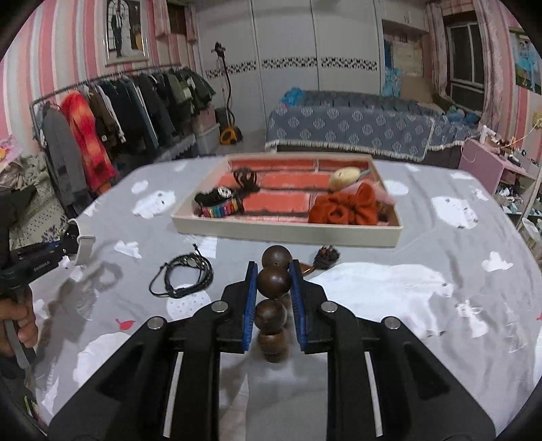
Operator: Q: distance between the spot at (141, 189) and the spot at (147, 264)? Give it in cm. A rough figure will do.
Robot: 29 cm
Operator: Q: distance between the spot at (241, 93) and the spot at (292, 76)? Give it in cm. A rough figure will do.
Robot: 90 cm
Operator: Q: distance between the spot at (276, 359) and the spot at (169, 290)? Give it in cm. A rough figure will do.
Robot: 15 cm
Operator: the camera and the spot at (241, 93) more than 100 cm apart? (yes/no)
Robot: yes
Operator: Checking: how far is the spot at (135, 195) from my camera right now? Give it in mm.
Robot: 444 mm
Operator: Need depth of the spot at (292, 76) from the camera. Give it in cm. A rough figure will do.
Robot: 274 cm
